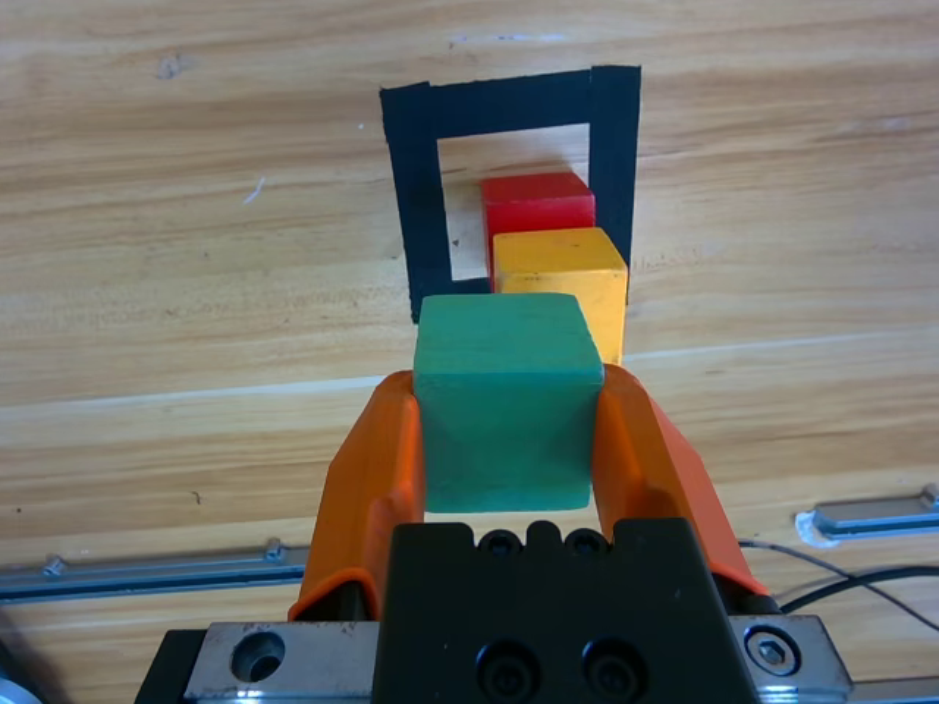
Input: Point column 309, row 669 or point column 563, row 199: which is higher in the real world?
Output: point column 309, row 669
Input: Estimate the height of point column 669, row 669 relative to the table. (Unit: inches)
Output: 8.3
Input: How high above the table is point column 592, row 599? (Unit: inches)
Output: 8.0
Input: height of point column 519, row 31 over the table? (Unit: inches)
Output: 0.0
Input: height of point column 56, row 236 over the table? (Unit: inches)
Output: 0.0
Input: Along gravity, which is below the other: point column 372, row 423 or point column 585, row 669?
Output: point column 372, row 423
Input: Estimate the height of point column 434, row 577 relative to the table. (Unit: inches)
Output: 7.8
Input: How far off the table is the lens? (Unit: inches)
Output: 9.8
